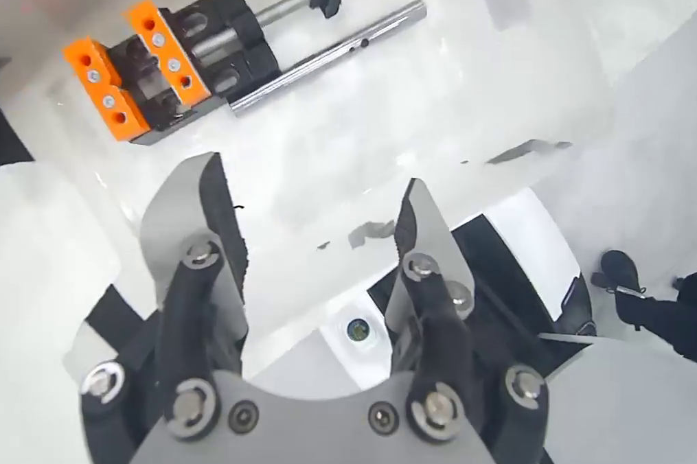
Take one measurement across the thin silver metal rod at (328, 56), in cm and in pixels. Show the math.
True size ≈ 15.5 cm
Opposite edges: (232, 108), (426, 5)
Apparent size = √((426 - 232)² + (108 - 5)²) = 220 px
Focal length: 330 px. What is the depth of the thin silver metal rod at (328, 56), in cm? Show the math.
Distance = focal length · true size / apparent size = 330 · 15.5 / 220 = 23.2 cm
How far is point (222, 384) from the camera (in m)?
0.062
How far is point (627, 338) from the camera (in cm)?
110.5
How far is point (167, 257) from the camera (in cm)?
8.3
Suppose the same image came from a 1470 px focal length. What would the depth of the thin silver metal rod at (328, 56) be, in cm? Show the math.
Distance = focal length · true size / apparent size = 1470 · 15.5 / 220 = 103.6 cm
